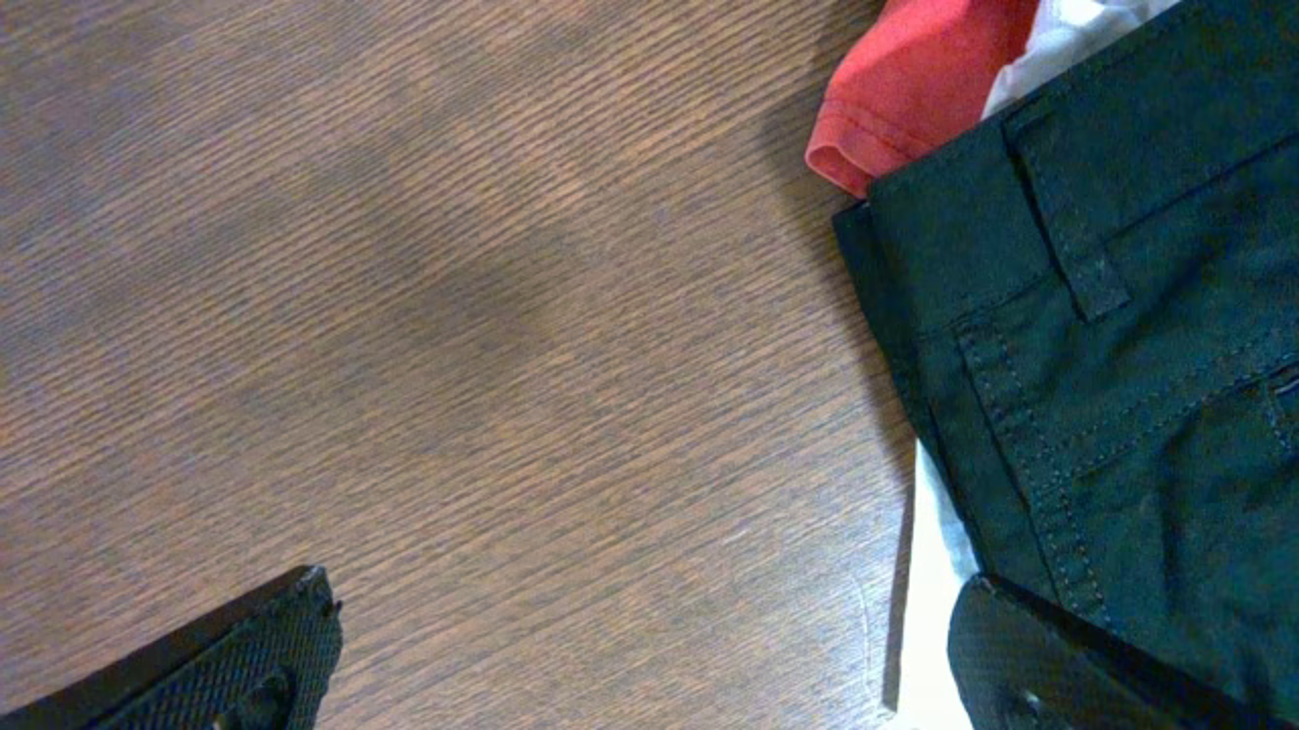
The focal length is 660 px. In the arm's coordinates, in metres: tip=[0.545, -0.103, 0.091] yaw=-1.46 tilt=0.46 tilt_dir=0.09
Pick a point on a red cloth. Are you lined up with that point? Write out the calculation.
Red cloth: pixel (922, 63)
Going straight down, the gripper lands at: (640, 493)
Error right in the picture ≈ 0.076 m
Error up in the picture ≈ 0.119 m
Picture right, in the arm's axes = (cos(yaw), sin(yaw)) = (cos(-1.46), sin(-1.46)) = (0.111, -0.994)
Picture up, in the arm's axes = (-sin(yaw), cos(yaw)) = (0.994, 0.111)
Move = error right · picture right + error up · picture up = 0.076 · (0.111, -0.994) + 0.119 · (0.994, 0.111) = (0.127, -0.062) m
New position = tip + move = (0.545, -0.103) + (0.127, -0.062) = (0.672, -0.165) m
Length of the move = √(0.127² + (-0.062)²) = 0.141 m
Lined up (within 0.02 m)? 0.141 ≥ 0.02, so no
